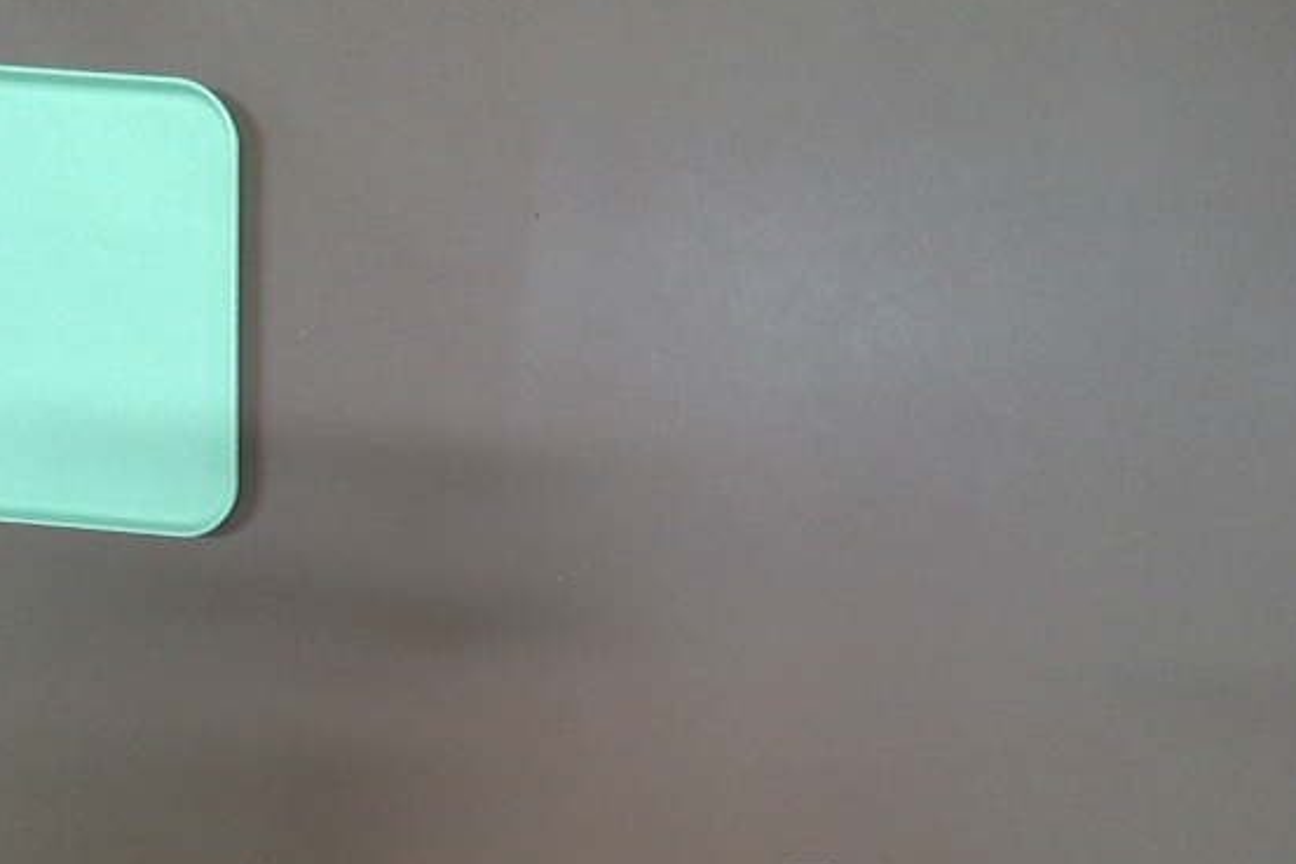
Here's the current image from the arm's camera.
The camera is 55.1 cm above the table.
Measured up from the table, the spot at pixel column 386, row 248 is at 0.0 cm.
